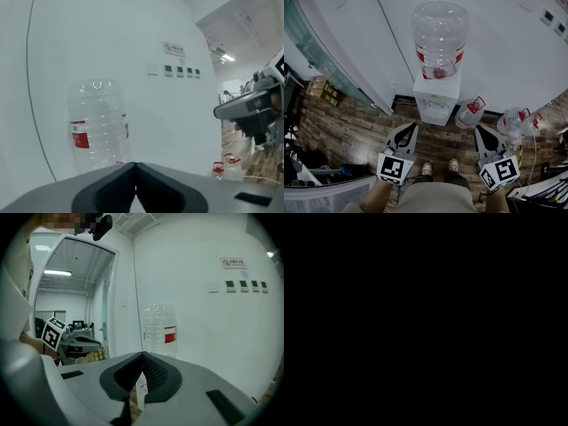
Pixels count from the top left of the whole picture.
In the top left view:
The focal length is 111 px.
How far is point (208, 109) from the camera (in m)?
1.040
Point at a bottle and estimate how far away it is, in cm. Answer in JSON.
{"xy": [99, 124], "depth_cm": 38.3}
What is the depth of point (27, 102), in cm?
46.0
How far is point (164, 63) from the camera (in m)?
0.830
